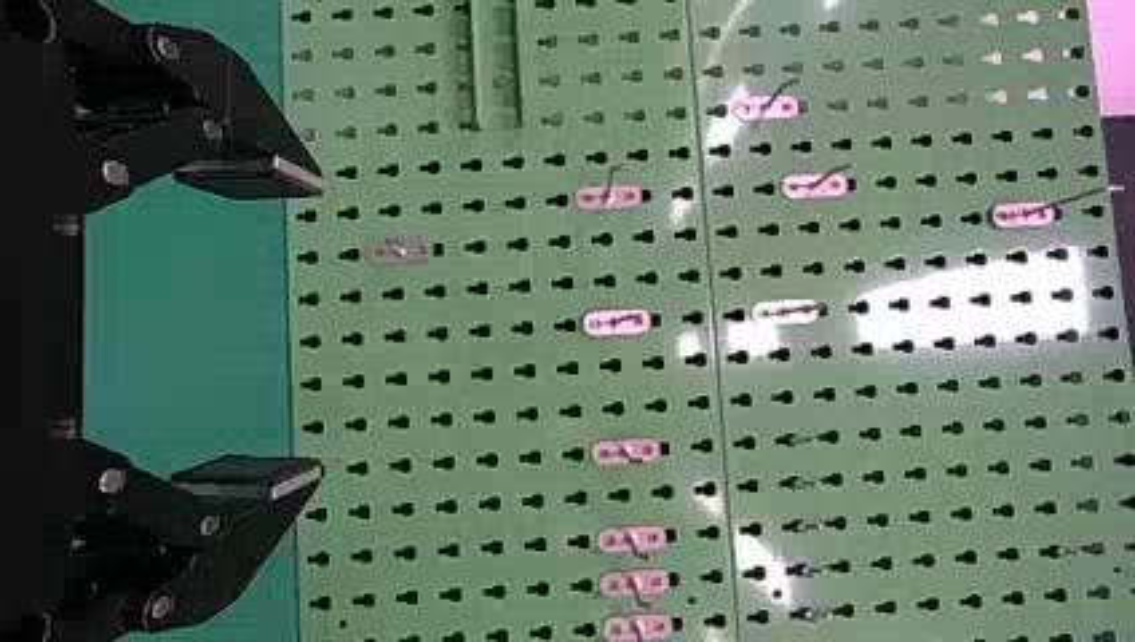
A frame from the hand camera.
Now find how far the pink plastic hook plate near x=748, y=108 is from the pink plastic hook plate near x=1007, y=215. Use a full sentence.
The pink plastic hook plate near x=1007, y=215 and the pink plastic hook plate near x=748, y=108 sit about 35.0 centimetres from each other.

